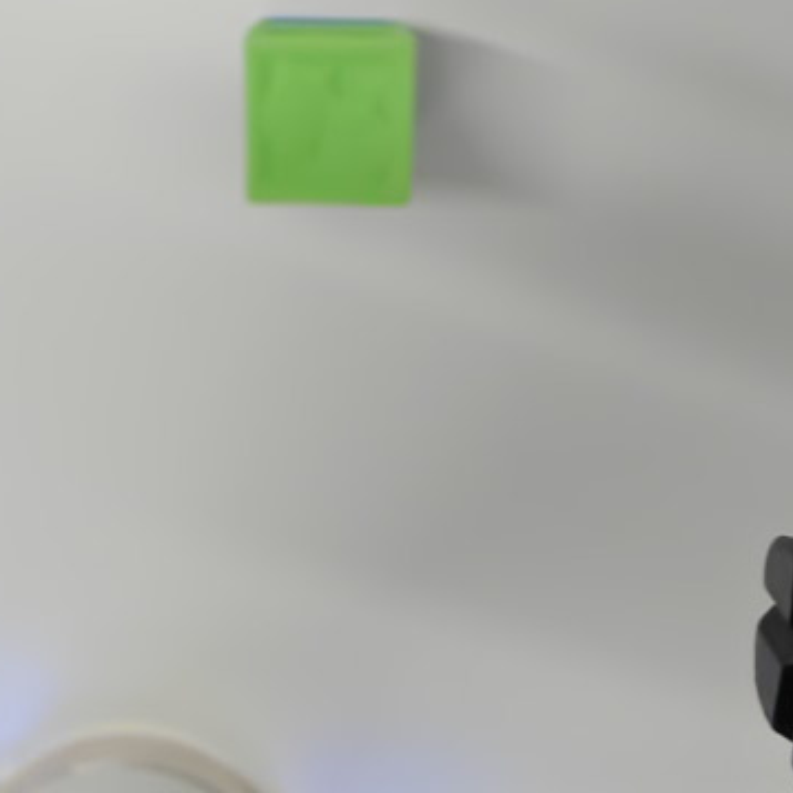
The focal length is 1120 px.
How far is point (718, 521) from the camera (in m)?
0.510
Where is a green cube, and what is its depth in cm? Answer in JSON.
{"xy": [331, 85], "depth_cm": 35.5}
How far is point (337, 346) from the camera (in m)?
0.488
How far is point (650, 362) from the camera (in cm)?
48.9
